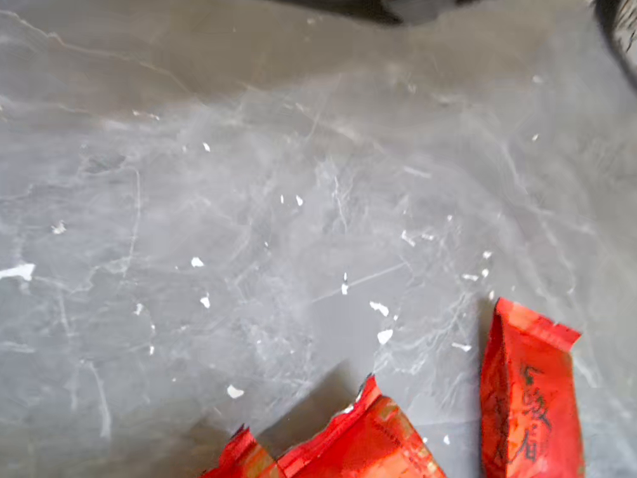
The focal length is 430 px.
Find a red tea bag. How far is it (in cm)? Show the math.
Position in the image: (530, 415)
Endpoints: (481, 427), (579, 423)
Apparent span = sqrt((579 - 481)^2 + (427 - 423)^2) = 98 px
True span ≈ 4.9 cm
Distance from the camera = focal length * true span / apparent span = 430 * 4.9 / 98 = 21.5 cm
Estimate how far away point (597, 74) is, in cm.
40.6
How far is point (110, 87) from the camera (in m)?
0.20
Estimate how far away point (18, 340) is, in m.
0.15
